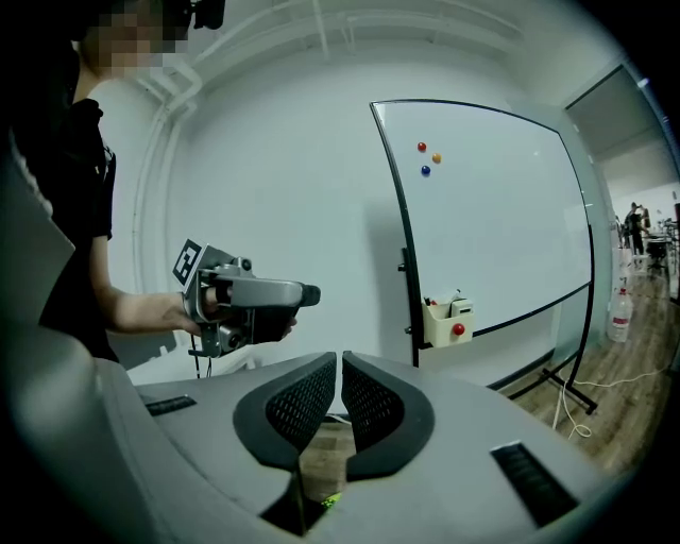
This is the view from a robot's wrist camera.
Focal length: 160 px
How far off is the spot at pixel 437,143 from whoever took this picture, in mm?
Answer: 398
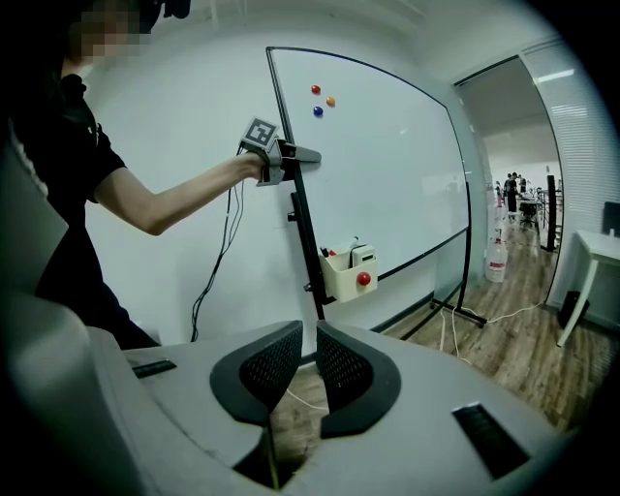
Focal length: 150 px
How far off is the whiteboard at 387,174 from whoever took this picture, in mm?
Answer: 471
